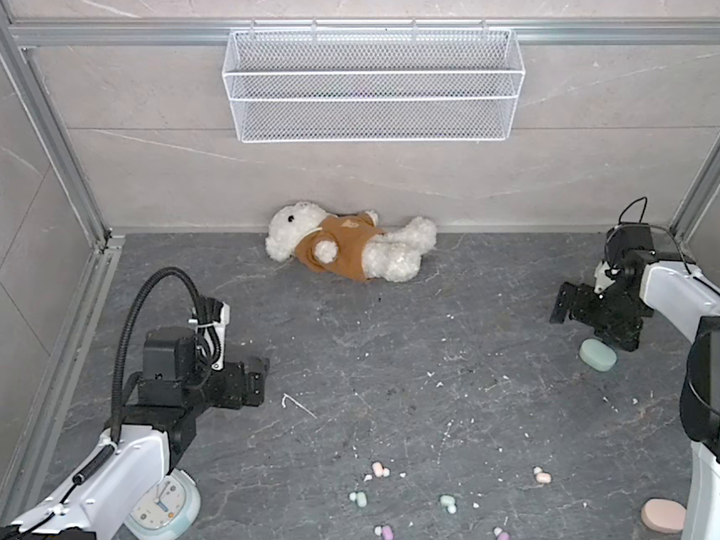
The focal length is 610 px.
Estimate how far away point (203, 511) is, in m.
0.876
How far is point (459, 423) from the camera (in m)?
0.968
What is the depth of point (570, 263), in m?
1.186
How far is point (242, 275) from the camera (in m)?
1.163
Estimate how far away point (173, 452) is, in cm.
62.9
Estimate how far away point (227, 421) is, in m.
0.970
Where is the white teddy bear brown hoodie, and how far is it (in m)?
(353, 243), 1.092 m
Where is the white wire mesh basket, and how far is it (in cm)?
(374, 92), 95.9 cm
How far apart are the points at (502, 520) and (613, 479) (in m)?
0.186
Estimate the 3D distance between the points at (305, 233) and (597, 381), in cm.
56.6
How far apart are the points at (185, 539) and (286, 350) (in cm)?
33.7
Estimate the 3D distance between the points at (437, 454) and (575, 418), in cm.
23.2
